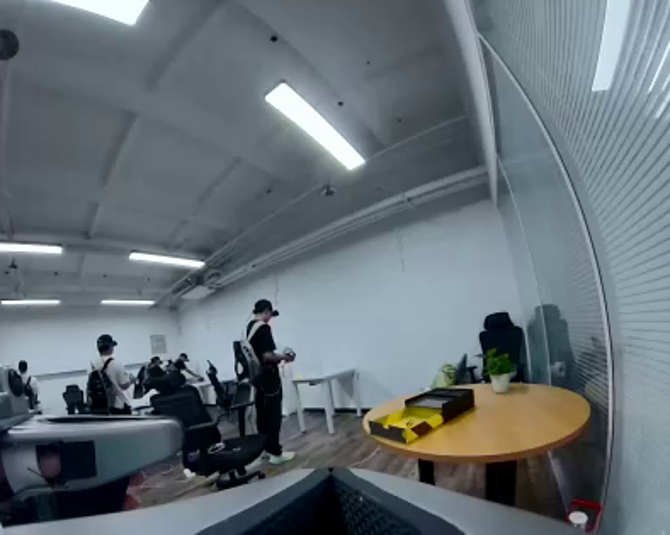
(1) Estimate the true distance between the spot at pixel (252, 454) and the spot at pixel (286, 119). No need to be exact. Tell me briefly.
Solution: About 3.4 m.
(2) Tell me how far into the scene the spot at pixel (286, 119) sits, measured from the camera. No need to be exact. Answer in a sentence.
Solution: The depth is 3.0 m.
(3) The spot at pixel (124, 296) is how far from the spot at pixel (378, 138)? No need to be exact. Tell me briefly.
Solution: Best guess: 6.5 m.
